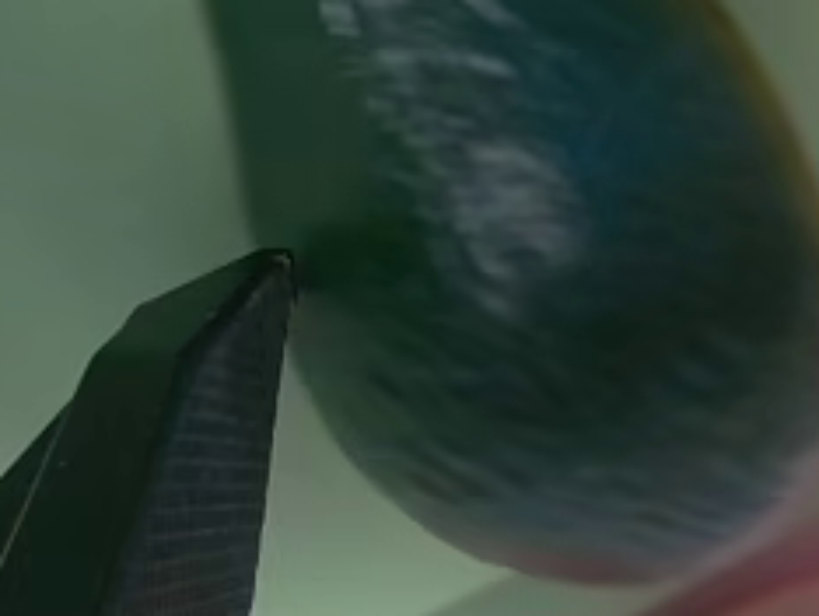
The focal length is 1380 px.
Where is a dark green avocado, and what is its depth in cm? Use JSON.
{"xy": [526, 166], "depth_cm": 12.9}
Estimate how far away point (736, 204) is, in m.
0.136
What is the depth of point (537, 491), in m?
0.139
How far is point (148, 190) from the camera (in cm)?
15.8
